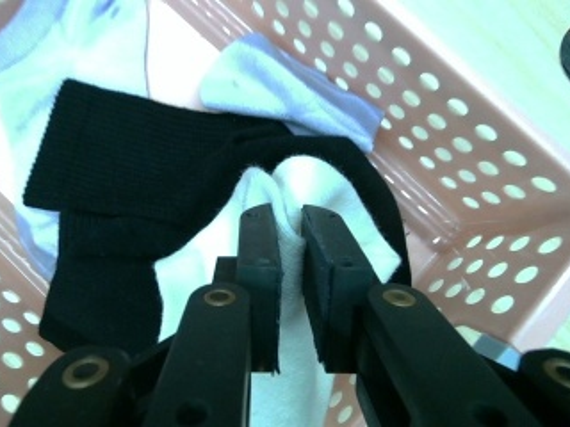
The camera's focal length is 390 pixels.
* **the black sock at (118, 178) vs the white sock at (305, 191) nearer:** The white sock
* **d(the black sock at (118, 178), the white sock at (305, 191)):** 12.1 centimeters
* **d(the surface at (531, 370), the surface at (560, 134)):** 22.5 centimeters
